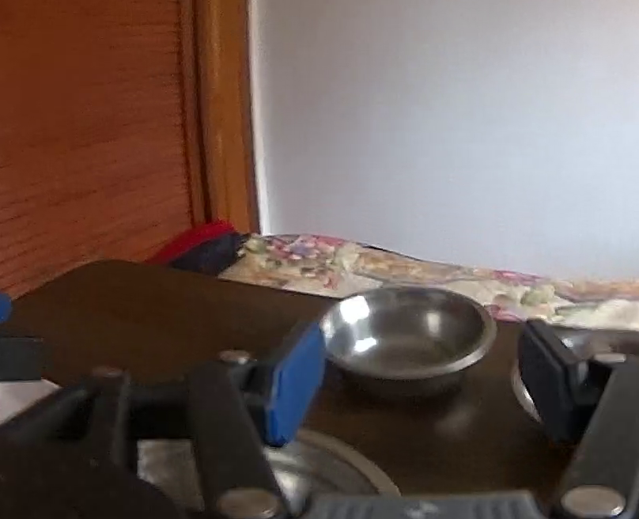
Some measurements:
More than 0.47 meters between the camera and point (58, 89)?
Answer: yes
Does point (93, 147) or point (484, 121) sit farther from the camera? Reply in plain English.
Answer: Farther: point (484, 121)
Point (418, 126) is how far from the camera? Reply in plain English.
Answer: About 2.1 meters.
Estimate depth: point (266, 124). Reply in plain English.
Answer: 2.4 meters or so.
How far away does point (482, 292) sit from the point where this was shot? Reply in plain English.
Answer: The depth is 1.3 meters.
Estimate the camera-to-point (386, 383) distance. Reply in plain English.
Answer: About 0.4 meters from the camera.
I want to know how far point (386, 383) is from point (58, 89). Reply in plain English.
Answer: Straight line: 1.0 meters.
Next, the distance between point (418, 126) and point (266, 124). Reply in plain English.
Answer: Roughly 0.7 meters.
